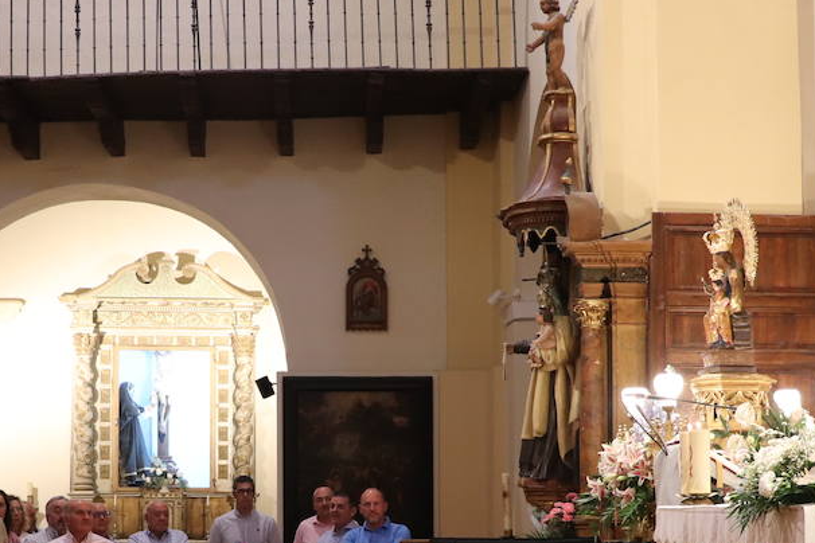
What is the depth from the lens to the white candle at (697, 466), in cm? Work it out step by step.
Edge pixels: (694, 424), (696, 498)
Physical size across the view ~ 26.1 cm
Apparent size = sqrt((696 - 694)**2 + (498 - 424)**2) = 74 px
Focal length ~ 1450 px
Depth = focal length * physical size / apparent size = 1450 * 26.1 / 74 = 511.4 cm
